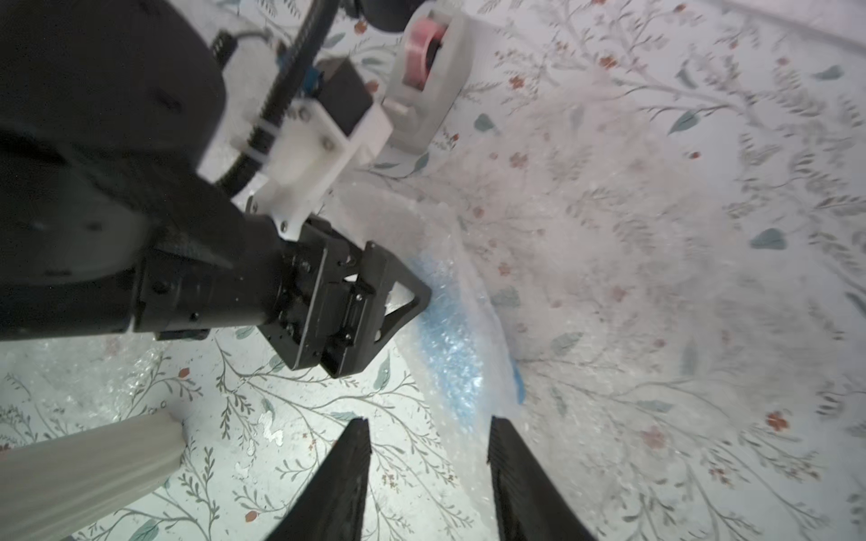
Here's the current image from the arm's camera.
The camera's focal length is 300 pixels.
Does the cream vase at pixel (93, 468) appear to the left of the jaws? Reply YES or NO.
YES
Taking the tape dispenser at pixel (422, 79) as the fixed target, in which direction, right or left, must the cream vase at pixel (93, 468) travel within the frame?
right
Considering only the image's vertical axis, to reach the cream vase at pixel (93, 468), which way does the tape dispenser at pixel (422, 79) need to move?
down
